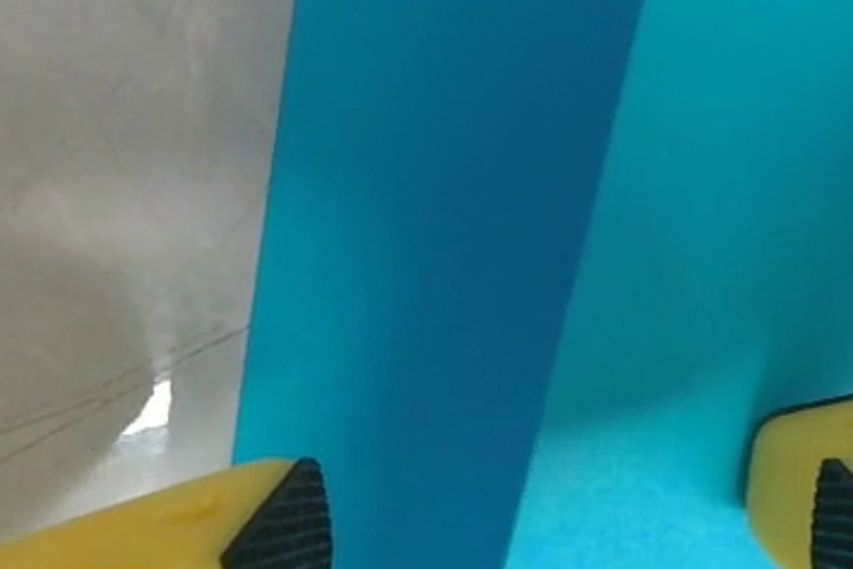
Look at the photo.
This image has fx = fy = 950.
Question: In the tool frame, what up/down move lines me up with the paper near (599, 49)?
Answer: up: 44 millimetres

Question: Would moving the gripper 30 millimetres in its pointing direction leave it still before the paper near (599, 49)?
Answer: no

